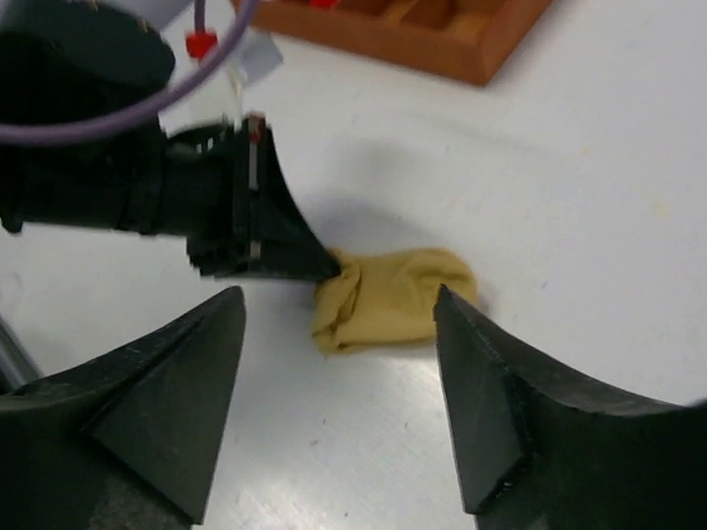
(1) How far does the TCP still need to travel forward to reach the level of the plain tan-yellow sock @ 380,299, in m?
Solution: 0.109 m
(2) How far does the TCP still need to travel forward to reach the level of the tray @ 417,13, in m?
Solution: 0.391 m
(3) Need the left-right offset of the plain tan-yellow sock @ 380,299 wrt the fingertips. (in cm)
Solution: 2.1 cm right
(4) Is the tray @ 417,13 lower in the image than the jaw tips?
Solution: no
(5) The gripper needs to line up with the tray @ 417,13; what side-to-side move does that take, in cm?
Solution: 6.1 cm right
